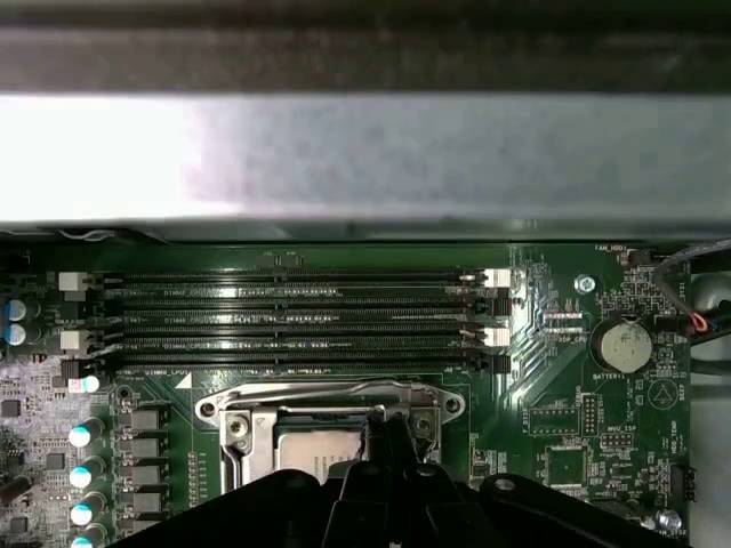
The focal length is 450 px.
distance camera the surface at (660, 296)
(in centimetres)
17.7
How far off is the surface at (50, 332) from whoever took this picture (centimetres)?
17.1
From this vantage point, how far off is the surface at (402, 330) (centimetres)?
17.2
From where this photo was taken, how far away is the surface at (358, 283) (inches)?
6.7
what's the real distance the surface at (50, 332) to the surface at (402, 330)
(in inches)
5.3
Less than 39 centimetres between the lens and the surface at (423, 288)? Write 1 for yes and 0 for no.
1
